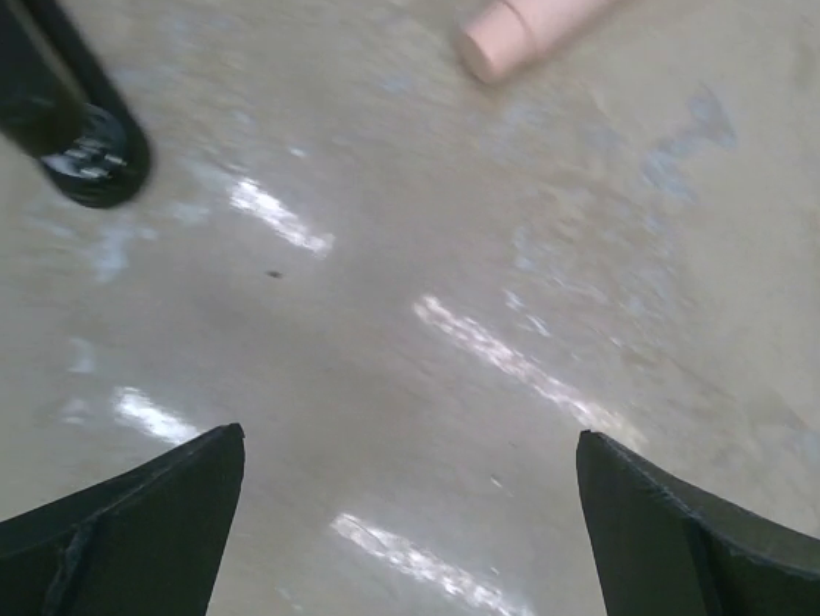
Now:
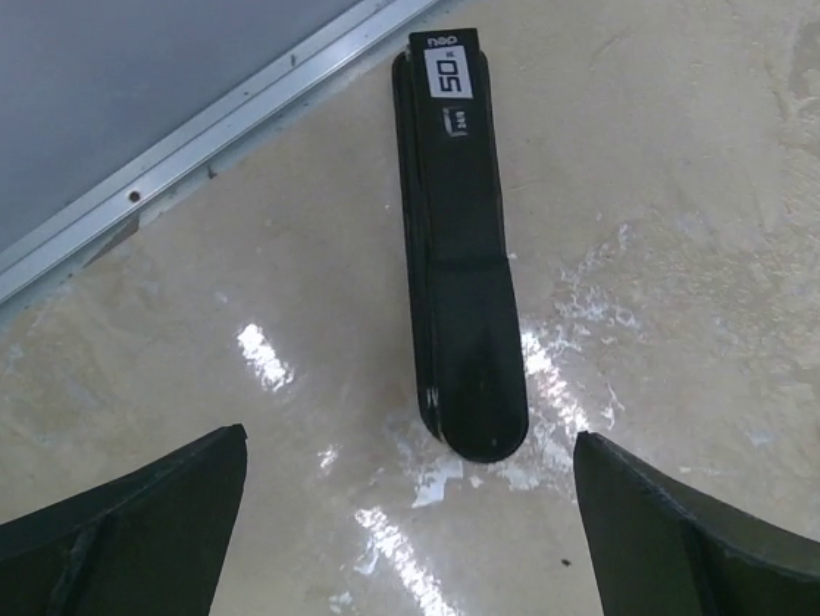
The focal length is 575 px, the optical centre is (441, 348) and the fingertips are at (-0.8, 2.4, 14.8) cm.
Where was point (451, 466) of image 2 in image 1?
[119, 230]
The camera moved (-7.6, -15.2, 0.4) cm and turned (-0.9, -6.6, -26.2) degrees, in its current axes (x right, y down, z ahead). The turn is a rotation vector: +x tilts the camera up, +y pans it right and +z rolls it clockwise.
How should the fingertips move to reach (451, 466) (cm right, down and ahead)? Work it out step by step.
Same point in image 1: (119, 230)
Lens distortion: small
Without the rotation = (119, 230) rotated by (0.9, 6.6, 26.2) degrees = (279, 117)
Disparity in y = 117 - 466 = -349 px
Pixels from centre = 117 - 348 = -231 px
Depth = (focal length × move down - pixels from centre × move ahead) / disparity = (575 × (-15.2) - (-231) × 0.4) / (-349) = (-8740 - (-92.4)) / (-349) = -8647.6 / (-349) = 24.8 cm
Right of the camera = (x - centre x) × depth / focal length = (451 - 441) × 24.8 / 575 = 0.4 cm
Down from the camera = (y - centre y) × depth / focal length = (466 - 348) × 24.8 / 575 = 5.1 cm
From the fingertips = (right, down, depth) - fingertips = (0.4, 5.1, 24.8) - (-0.8, 2.4, 14.8) = (1.2, 2.7, 10.0) cm
Is that point where the fingertips would close? no
